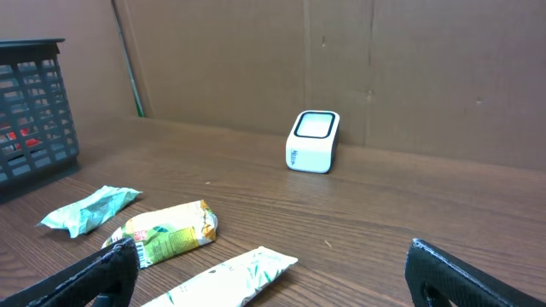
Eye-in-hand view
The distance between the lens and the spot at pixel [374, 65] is 0.560 metres.
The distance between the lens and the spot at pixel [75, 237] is 0.390 metres.
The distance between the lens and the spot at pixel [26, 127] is 0.518 metres.
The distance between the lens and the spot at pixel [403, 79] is 0.542 metres.
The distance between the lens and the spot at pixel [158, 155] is 0.677 metres.
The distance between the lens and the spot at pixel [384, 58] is 0.546 metres.
